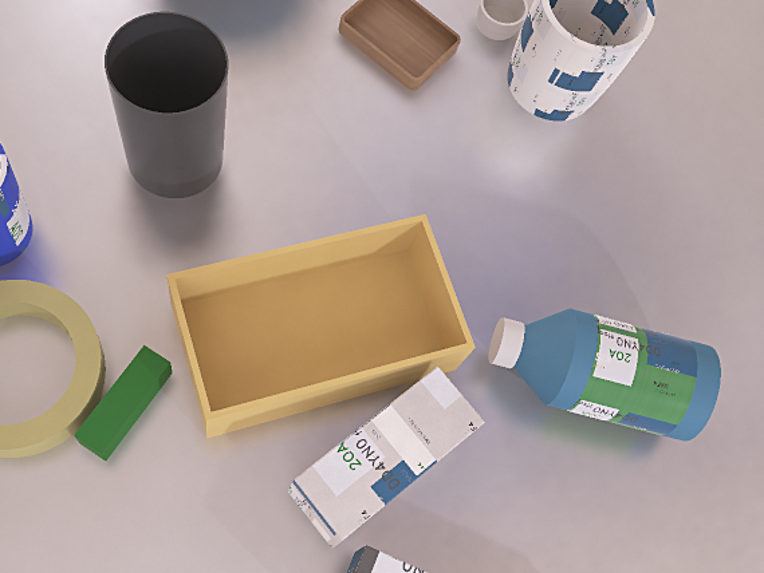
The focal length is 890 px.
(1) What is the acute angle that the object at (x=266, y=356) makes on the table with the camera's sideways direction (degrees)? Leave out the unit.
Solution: 18
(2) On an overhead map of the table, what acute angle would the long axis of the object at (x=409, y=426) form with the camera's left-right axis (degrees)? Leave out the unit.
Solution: 40
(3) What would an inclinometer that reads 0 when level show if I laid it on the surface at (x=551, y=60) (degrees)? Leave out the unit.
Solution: 89
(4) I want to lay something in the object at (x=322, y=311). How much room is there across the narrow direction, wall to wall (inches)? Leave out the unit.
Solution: 3.3
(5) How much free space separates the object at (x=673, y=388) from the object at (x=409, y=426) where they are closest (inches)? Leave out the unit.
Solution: 1.4
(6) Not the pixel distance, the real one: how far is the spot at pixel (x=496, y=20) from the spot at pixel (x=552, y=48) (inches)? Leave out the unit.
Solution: 4.2
